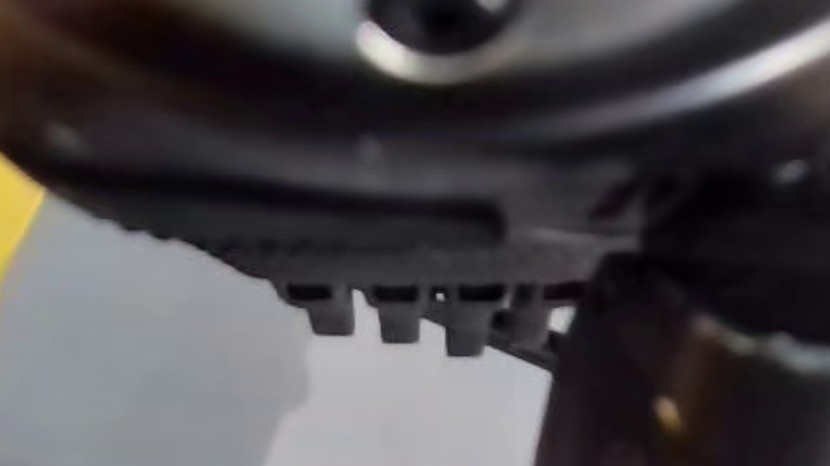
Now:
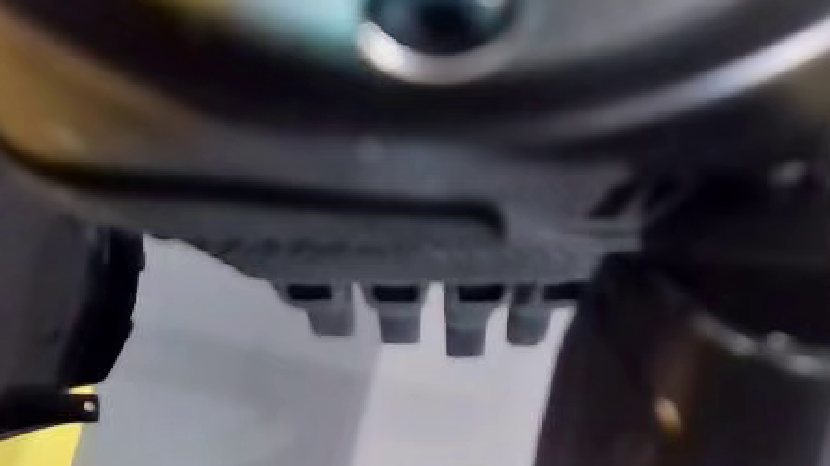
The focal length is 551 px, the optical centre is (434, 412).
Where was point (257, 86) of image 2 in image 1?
on the gripper
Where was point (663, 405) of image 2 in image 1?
on the gripper
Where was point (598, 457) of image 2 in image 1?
on the gripper
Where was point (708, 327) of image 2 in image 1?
on the gripper
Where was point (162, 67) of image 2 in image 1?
on the gripper
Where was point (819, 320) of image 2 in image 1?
on the gripper
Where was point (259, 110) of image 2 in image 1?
on the gripper
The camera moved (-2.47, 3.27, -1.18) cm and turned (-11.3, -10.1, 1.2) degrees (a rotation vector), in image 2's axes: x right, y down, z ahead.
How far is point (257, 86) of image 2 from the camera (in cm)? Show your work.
Match in image 1: it moves with the camera, so can't triangulate
Depth ≈ 4.2 cm
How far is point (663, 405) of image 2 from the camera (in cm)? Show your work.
Match in image 1: it moves with the camera, so can't triangulate
Depth ≈ 4.7 cm
